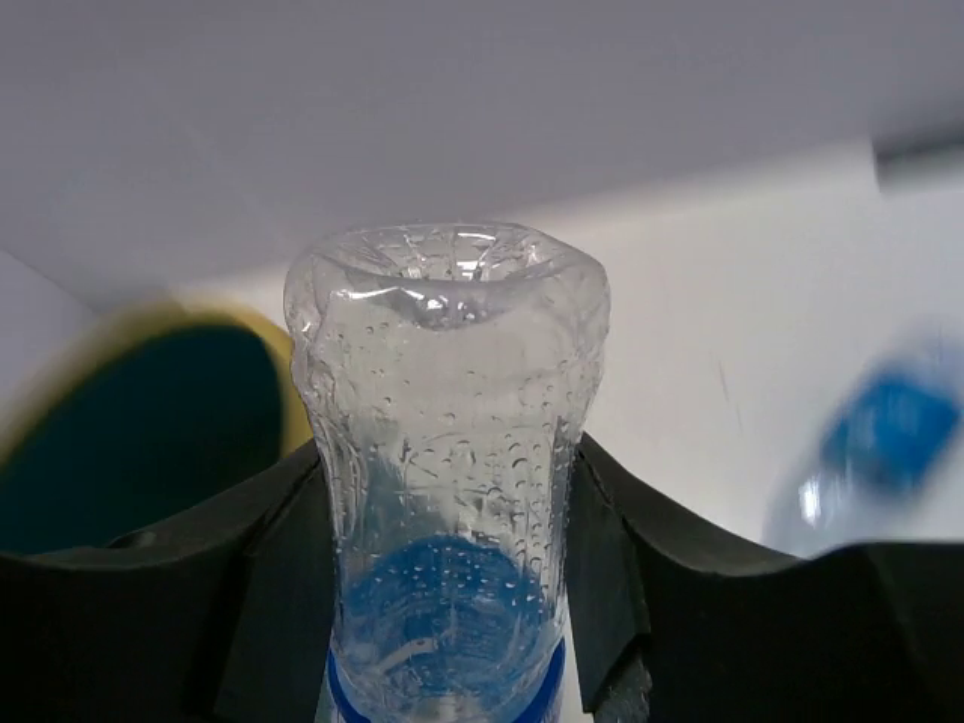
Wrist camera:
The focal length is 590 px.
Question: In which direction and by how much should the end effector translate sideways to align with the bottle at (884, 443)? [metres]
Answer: Looks like 0.260 m to the right.

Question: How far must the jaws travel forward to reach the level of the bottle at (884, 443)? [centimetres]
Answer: About 11.7 cm.

